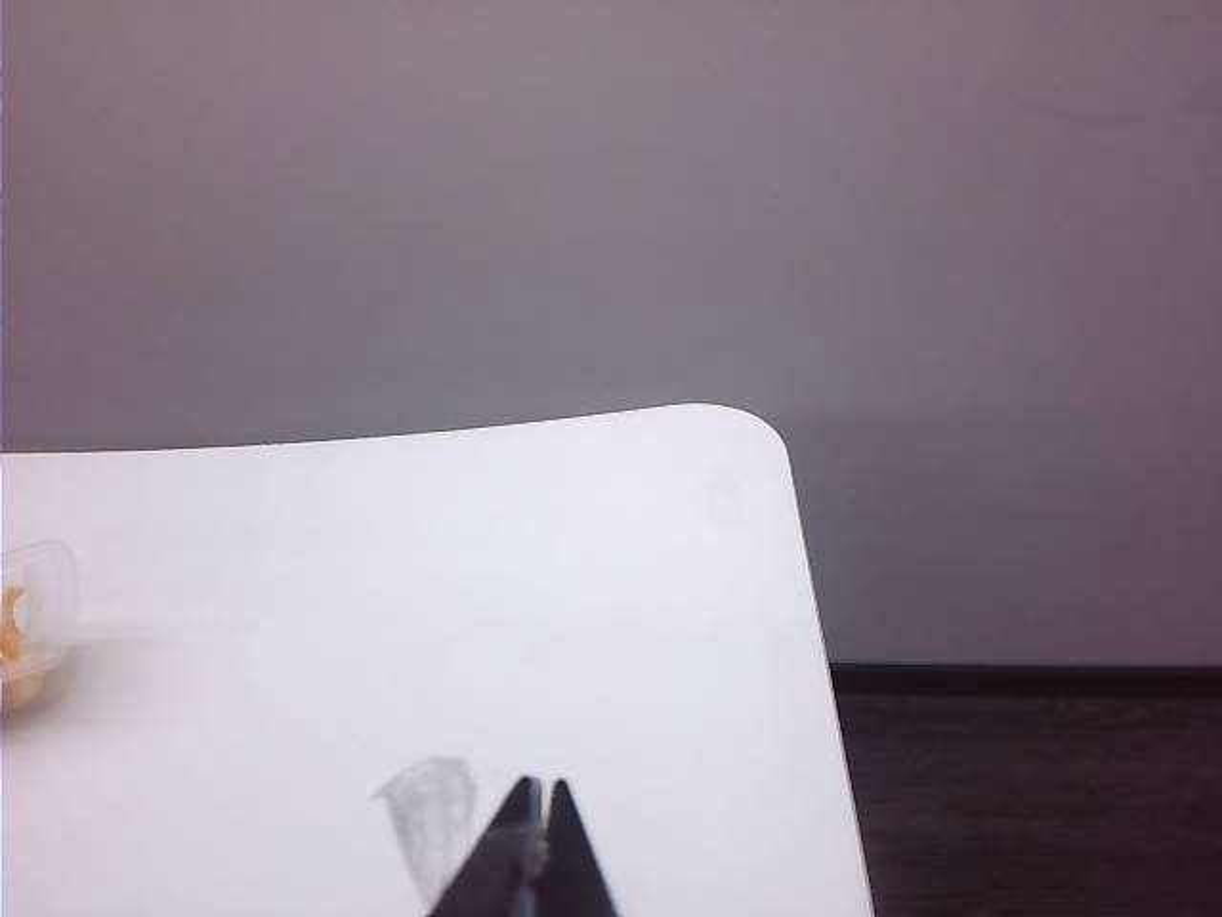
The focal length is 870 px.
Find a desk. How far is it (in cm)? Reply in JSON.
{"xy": [480, 575], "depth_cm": 40.1}
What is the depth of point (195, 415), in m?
0.909
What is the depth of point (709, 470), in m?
0.447
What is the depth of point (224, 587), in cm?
40.6
